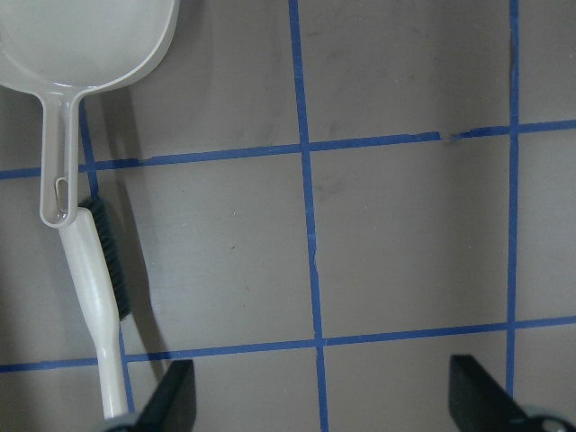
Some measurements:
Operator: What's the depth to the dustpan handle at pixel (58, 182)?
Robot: 40.4 centimeters.
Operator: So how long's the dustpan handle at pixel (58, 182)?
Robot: 12.9 centimeters.
